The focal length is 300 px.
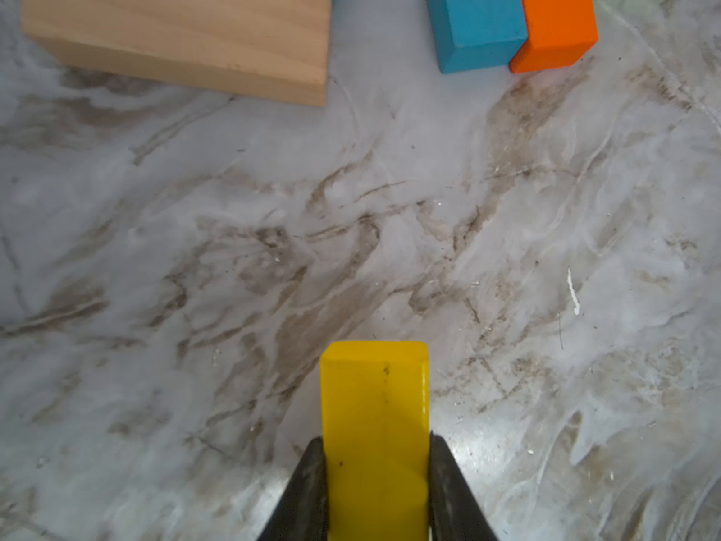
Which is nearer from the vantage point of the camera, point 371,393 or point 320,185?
point 371,393

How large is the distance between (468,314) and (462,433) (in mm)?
44

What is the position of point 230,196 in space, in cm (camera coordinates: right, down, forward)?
(-4.6, -2.4, 11.3)

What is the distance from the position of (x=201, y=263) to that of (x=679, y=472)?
0.715 ft

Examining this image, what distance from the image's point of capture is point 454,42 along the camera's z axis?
0.107m

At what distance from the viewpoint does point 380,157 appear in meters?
0.118

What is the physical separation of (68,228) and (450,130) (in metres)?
0.140

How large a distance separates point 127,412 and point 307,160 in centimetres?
10.3

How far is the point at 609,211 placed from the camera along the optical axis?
0.127 metres

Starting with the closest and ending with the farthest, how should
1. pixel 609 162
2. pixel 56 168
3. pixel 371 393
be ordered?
pixel 371 393 → pixel 56 168 → pixel 609 162

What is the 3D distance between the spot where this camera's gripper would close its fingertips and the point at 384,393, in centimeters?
2.9

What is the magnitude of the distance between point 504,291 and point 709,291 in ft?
0.336

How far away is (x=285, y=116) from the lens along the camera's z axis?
0.116m

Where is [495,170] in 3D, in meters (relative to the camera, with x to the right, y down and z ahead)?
(0.056, -0.038, 0.123)

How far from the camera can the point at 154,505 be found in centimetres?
10.6

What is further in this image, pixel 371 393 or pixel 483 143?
pixel 483 143

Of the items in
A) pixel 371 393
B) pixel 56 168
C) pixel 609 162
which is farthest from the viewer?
pixel 609 162

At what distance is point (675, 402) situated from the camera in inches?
4.96

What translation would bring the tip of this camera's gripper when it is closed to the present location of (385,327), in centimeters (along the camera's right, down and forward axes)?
(0.4, -3.3, 2.2)

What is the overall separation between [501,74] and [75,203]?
164 mm

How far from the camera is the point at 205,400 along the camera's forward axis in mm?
109

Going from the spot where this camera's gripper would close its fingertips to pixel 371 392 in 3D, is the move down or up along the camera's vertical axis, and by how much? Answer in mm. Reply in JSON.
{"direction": "up", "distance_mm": 24}

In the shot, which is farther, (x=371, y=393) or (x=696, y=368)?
(x=696, y=368)

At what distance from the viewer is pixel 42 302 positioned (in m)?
0.106

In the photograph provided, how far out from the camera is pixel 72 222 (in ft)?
0.354

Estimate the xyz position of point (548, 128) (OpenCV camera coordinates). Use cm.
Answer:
(8.0, -5.6, 12.6)

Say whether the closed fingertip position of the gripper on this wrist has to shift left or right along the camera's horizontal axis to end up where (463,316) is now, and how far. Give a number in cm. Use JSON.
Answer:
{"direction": "right", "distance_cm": 3.6}
